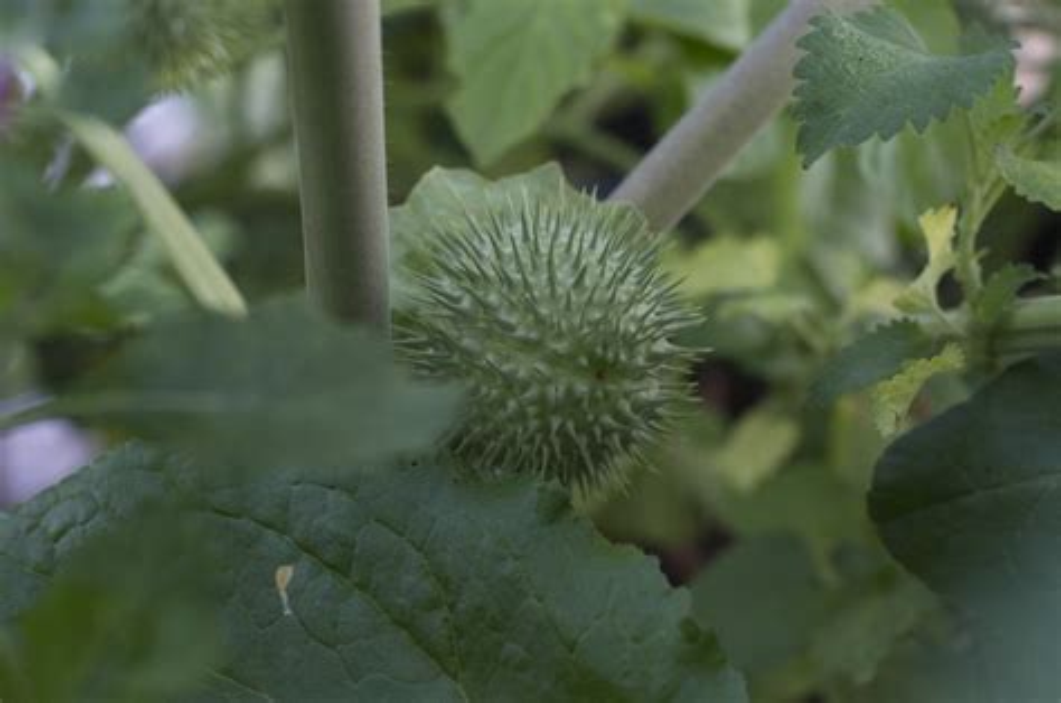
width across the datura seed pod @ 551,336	0.039 metres
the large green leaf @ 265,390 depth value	0.290 metres
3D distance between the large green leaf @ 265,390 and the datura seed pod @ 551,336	0.122 metres
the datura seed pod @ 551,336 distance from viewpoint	0.408 metres
